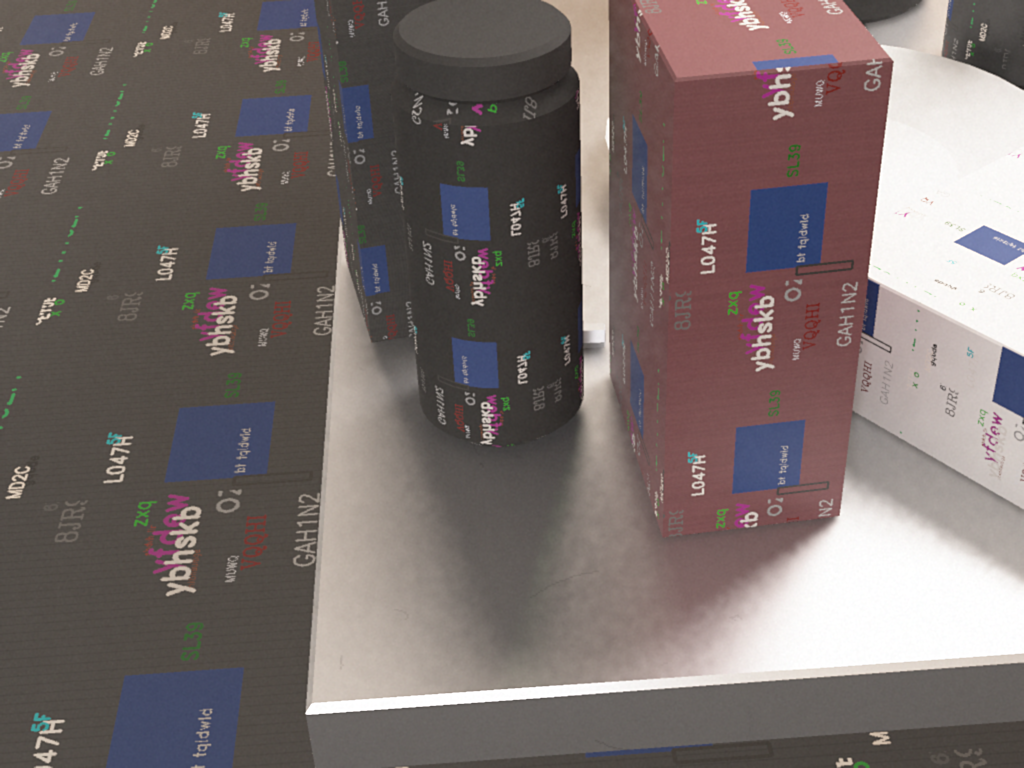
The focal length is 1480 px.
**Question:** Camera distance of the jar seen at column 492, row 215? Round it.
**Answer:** 47 cm

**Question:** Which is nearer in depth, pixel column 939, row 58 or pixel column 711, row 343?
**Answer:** Pixel column 711, row 343

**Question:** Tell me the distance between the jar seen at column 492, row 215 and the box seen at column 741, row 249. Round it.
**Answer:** 8 cm

